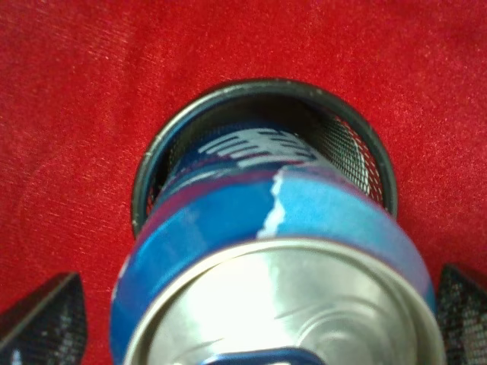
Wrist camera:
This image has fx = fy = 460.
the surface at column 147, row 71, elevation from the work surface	0.0 centimeters
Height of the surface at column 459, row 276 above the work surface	15.4 centimeters
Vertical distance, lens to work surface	24.4 centimeters
